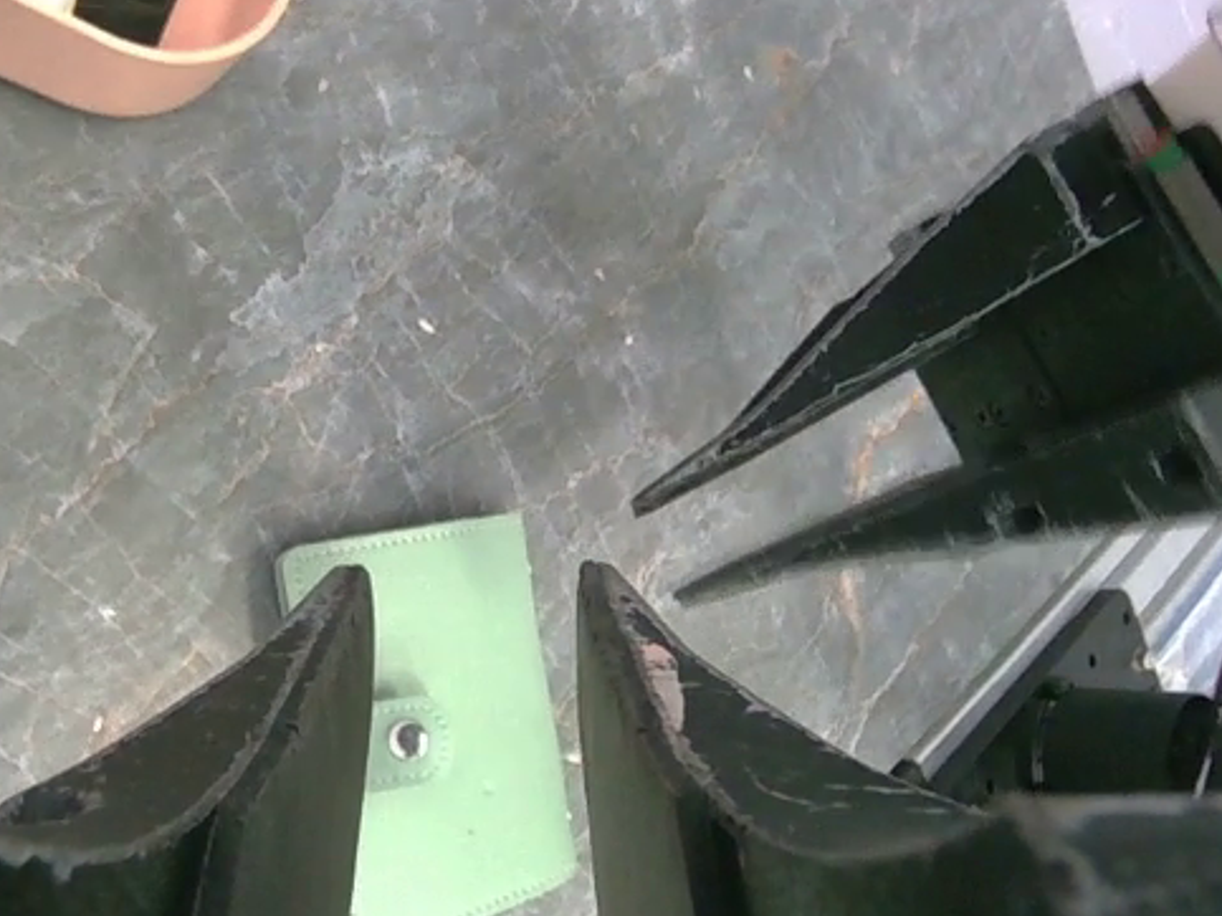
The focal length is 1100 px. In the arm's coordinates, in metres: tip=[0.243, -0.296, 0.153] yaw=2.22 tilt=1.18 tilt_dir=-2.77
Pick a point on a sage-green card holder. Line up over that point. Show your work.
Sage-green card holder: pixel (464, 848)
Spot straight below the gripper: (146, 633)
Error right in the image ≈ 0.080 m
Error up in the image ≈ -0.055 m
Image right, in the arm's axes = (cos(yaw), sin(yaw)) = (cos(2.22), sin(2.22)) = (-0.605, 0.797)
Image up, in the arm's axes = (-sin(yaw), cos(yaw)) = (-0.797, -0.605)
Move = error right * image right + error up * image up = 0.080 * (-0.605, 0.797) + (-0.055) * (-0.797, -0.605) = (-0.005, 0.097) m
New position = tip + move = (0.243, -0.296) + (-0.005, 0.097) = (0.238, -0.199) m
Distance to move = sqrt((-0.005)^2 + 0.097^2) = 0.097 m
Lined up before the move (within 0.02 m)? 0.097 >= 0.02, so no
